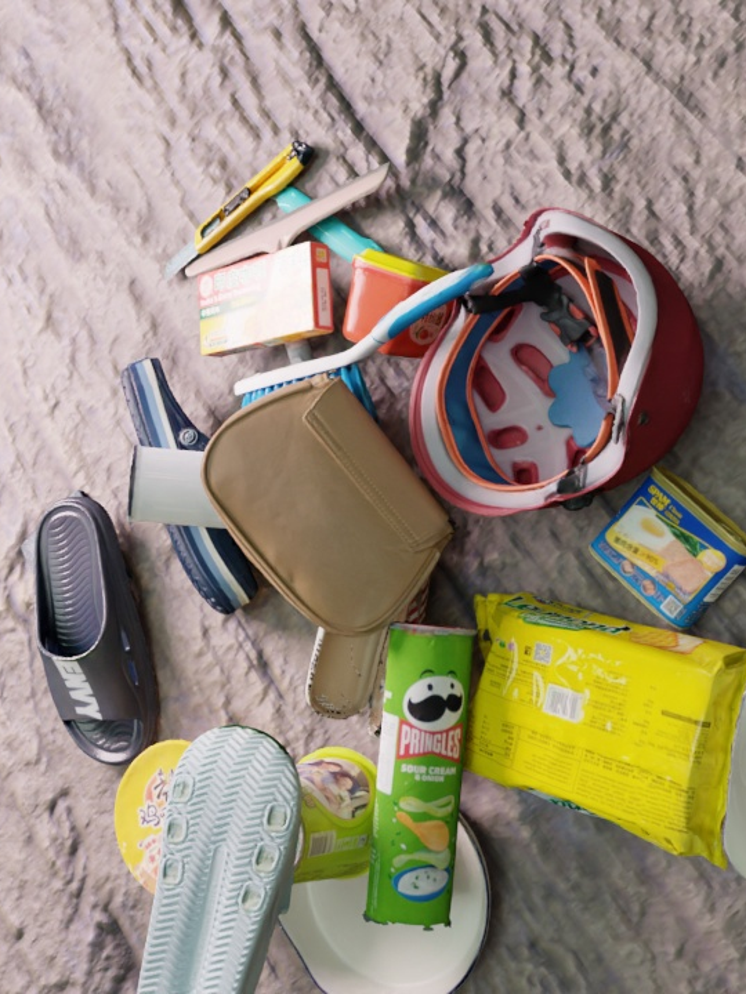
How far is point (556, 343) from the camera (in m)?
0.91
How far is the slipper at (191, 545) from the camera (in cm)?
117.8
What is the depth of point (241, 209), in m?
1.21
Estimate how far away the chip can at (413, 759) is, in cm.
100.5
